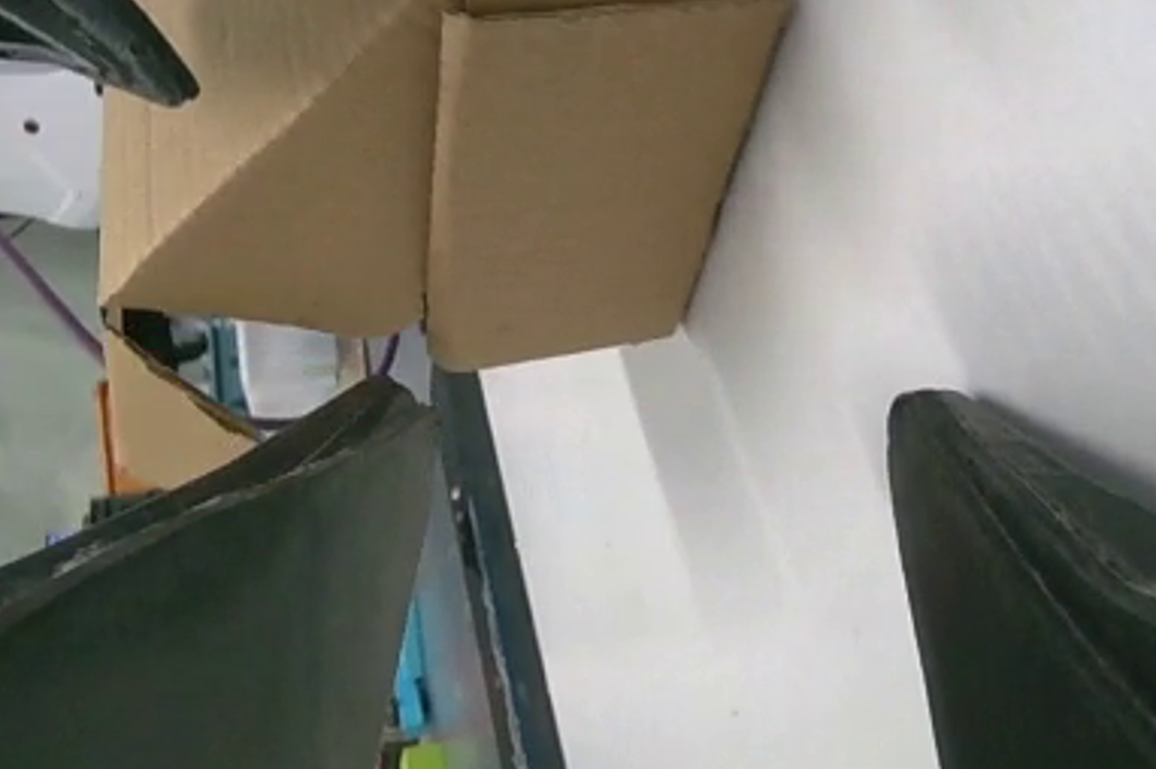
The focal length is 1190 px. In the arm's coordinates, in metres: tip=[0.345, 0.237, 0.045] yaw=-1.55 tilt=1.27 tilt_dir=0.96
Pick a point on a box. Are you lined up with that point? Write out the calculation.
Box: at (479, 128)
Going straight down, the gripper lands at: (902, 363)
Gap right in the image: about -0.043 m
Gap up in the image: about 0.028 m
Image right, in the arm's axes = (cos(yaw), sin(yaw)) = (cos(-1.55), sin(-1.55)) = (0.021, -1.000)
Image up, in the arm's axes = (-sin(yaw), cos(yaw)) = (1.000, 0.021)
Move = gap right * image right + gap up * image up = -0.043 * (0.021, -1.000) + 0.028 * (1.000, 0.021) = (0.027, 0.044) m
New position = tip + move = (0.345, 0.237) + (0.027, 0.044) = (0.372, 0.281) m
Length of the move = sqrt(0.027^2 + 0.044^2) = 0.052 m
Lined up (within 0.02 m)? 0.052 >= 0.02, so no
